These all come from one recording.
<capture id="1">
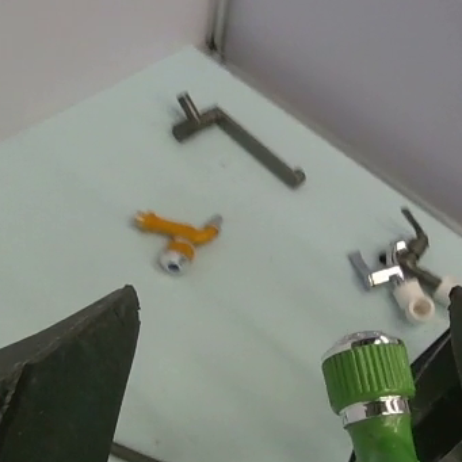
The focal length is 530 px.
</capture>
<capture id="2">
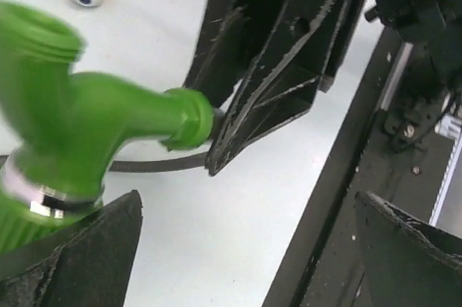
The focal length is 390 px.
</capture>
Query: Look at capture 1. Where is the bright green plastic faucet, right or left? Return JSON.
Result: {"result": "right"}
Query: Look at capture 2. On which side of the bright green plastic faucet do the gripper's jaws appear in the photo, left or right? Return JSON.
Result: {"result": "right"}
